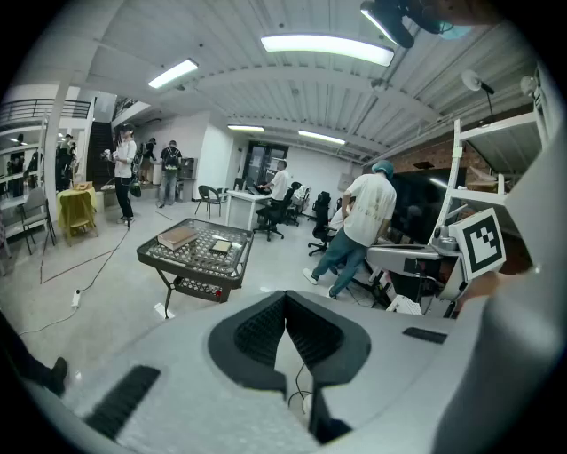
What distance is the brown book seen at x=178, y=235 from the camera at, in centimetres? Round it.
Around 70 cm.
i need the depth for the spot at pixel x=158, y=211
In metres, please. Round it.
It's roughly 2.47 m from the lens.
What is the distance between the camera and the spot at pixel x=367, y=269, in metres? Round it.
Somewhere near 2.34 m.
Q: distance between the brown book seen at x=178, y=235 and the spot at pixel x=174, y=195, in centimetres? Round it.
344 cm
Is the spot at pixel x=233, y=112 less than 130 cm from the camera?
No.
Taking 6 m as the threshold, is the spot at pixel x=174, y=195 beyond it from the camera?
No.
